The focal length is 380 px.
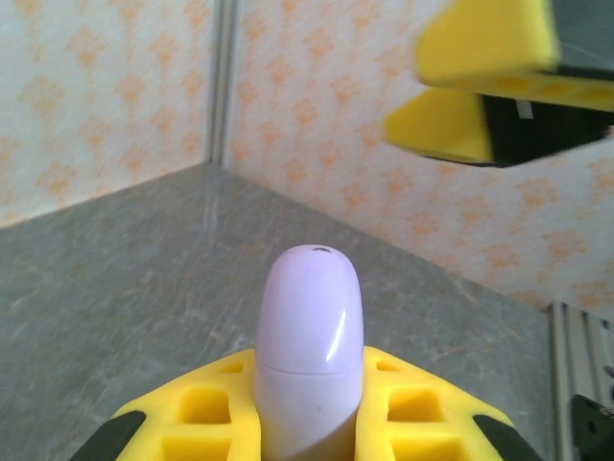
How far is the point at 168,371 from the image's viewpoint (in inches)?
14.82

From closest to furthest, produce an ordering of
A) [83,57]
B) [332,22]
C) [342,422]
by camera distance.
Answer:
1. [342,422]
2. [83,57]
3. [332,22]

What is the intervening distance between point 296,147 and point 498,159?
0.589 metres

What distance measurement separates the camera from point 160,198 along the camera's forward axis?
0.660 metres

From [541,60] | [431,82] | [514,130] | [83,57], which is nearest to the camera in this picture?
[541,60]

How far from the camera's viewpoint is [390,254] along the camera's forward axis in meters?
0.647

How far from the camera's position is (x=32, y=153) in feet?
1.754

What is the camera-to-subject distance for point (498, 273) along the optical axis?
65.5 cm

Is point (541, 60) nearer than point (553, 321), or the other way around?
point (541, 60)

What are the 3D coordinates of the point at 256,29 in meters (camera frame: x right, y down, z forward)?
(-0.087, -0.385, 0.715)

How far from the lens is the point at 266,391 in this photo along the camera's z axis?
63mm

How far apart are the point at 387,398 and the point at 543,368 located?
53.1 centimetres

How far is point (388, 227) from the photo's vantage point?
729mm

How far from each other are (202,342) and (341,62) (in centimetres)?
51.6

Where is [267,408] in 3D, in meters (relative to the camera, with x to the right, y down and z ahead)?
(-0.006, 0.029, 0.062)

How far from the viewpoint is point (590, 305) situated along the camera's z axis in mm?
600

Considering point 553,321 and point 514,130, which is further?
point 553,321

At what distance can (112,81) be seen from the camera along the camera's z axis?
59.8 cm

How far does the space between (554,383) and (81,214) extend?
0.695 meters

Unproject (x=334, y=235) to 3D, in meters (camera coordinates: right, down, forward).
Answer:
(0.056, 0.008, 0.665)

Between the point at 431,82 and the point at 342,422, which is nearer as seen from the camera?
the point at 342,422

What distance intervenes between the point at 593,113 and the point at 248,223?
20.99 inches

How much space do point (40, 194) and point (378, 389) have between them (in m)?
0.652
